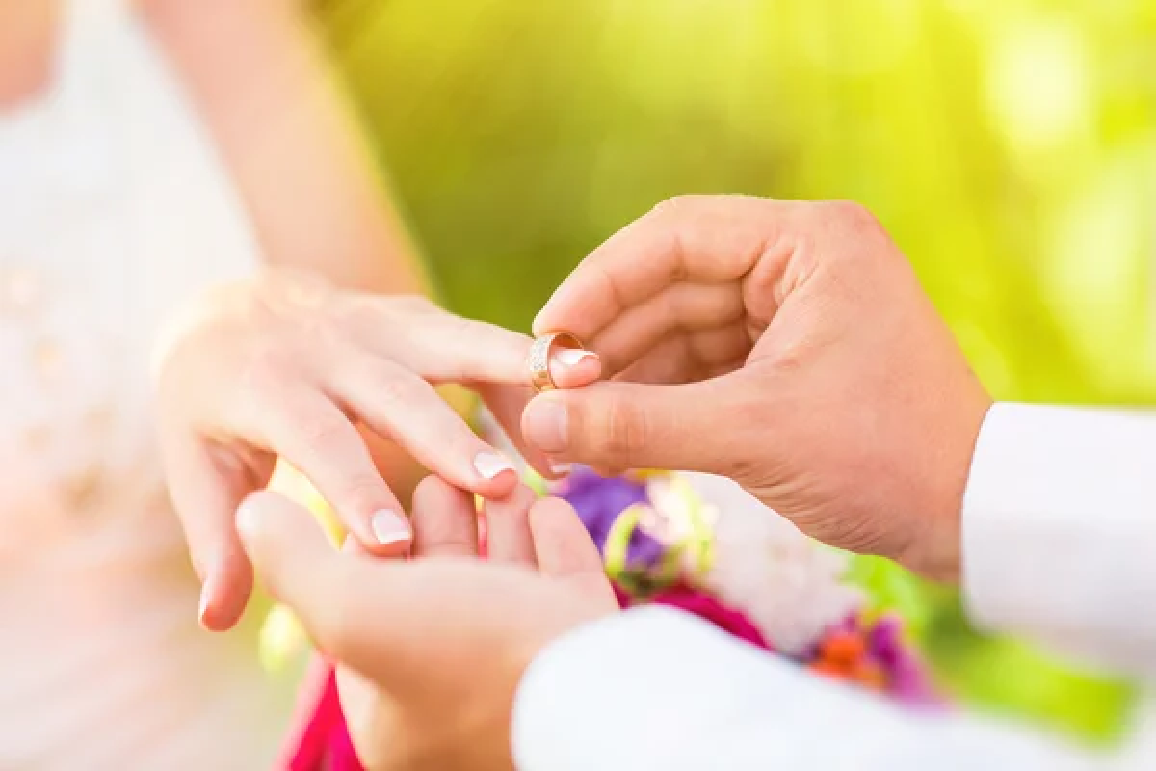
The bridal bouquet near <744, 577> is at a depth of 61.6 centimeters.
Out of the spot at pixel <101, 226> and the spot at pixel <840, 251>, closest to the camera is the spot at pixel <840, 251>.
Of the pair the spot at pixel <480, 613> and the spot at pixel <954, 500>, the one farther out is the spot at pixel <954, 500>.
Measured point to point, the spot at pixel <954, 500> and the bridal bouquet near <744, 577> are 7.7 centimeters apart.
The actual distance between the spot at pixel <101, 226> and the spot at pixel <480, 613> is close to 36.0 centimeters.
